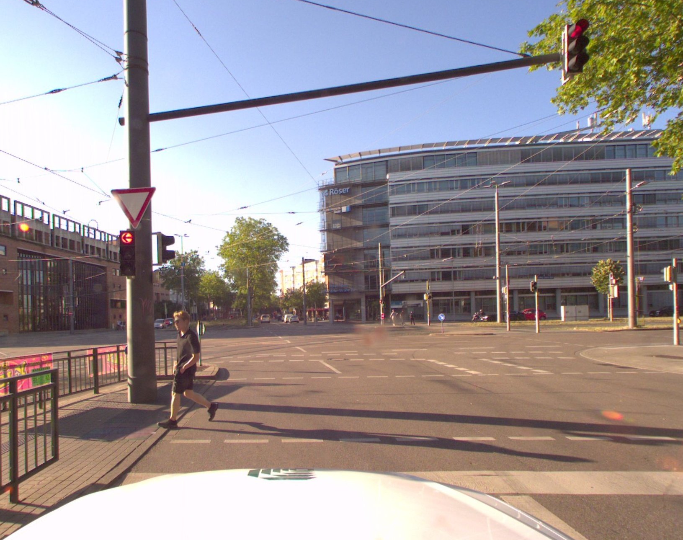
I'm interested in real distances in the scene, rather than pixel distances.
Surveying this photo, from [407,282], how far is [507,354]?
152 feet

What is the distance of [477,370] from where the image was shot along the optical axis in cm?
1130

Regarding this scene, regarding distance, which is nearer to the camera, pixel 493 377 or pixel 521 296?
pixel 493 377

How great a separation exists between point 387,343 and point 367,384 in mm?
11932

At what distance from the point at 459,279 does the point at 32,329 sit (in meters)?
64.8

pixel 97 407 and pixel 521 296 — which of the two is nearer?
pixel 97 407

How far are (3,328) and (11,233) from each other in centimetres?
1413

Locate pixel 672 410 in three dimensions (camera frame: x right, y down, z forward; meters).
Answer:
(4.99, 2.18, 6.98)

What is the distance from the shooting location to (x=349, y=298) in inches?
2535

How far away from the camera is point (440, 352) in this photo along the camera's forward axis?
1624 centimetres

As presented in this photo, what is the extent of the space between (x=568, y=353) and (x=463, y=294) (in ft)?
158

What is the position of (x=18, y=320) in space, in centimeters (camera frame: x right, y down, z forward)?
(-4841, 719, 5348)

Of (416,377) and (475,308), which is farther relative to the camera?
(475,308)

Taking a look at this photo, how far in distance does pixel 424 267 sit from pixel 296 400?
185 feet

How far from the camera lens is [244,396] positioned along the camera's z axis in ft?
24.7

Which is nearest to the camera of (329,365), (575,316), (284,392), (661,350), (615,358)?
(284,392)

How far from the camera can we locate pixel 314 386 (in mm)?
8544

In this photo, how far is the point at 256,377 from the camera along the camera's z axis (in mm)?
9849

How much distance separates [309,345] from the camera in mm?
20276

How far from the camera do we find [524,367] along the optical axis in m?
12.2

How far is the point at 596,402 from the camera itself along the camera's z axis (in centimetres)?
748

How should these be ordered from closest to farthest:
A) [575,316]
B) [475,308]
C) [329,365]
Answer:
[329,365]
[575,316]
[475,308]

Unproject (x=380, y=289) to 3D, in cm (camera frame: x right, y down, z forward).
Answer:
(536, 296, 6269)
